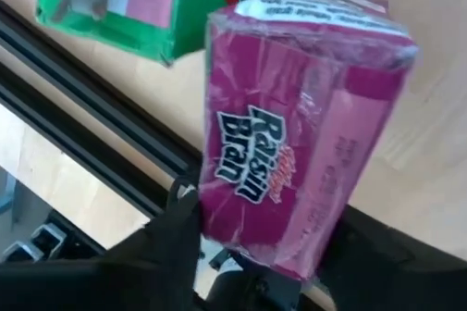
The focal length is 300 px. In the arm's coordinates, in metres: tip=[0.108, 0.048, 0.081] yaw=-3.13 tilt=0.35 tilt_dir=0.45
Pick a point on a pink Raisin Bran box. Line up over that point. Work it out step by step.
Pink Raisin Bran box: at (311, 53)
Going straight down, the gripper lands at: (290, 108)
Error right in the picture: about 0.015 m
Error up in the picture: about 0.058 m
Picture right, in the arm's axes = (cos(yaw), sin(yaw)) = (cos(-3.13), sin(-3.13)) = (-1.000, -0.012)
Picture up, in the arm's axes = (-sin(yaw), cos(yaw)) = (0.012, -1.000)
Move = error right * picture right + error up * picture up = 0.015 * (-1.000, -0.012) + 0.058 * (0.012, -1.000) = (-0.014, -0.058) m
Goal = tip + move = (0.108, 0.048) + (-0.014, -0.058) = (0.094, -0.010) m
Distance to move = sqrt((-0.014)^2 + (-0.058)^2) = 0.060 m
Already lined up (within 0.02 m)? 0.060 >= 0.02, so no
